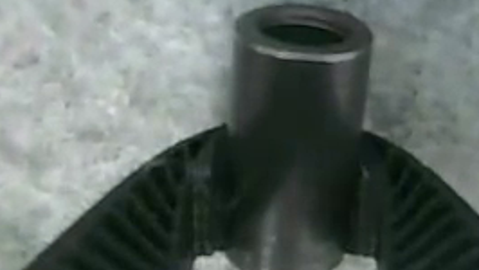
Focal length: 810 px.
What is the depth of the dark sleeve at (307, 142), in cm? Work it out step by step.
Real size ≈ 1.7 cm
Opposite edges: (228, 142), (360, 143)
Apparent size = √((360 - 228)² + (143 - 142)²) = 132 px
Depth = focal length · real size / apparent size = 810 · 1.7 / 132 = 10.4 cm
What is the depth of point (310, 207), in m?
0.107
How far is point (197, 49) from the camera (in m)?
0.118
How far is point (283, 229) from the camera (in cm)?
10.7
